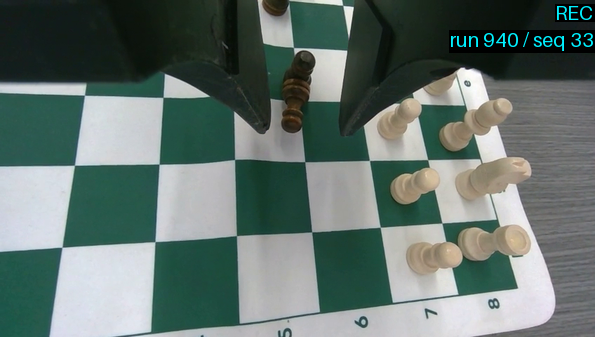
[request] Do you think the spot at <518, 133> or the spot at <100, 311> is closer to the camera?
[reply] spot at <100, 311>
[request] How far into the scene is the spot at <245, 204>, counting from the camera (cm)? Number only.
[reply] 15.0
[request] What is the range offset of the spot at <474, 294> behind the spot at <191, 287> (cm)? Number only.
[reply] 2.4
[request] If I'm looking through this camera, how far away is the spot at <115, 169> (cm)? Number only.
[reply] 14.4
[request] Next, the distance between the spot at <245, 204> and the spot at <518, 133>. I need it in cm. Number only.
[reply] 18.4
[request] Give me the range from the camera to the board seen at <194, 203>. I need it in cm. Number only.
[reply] 14.5
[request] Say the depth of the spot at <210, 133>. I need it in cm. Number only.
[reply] 15.8
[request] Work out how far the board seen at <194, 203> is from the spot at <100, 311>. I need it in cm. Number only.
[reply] 5.7
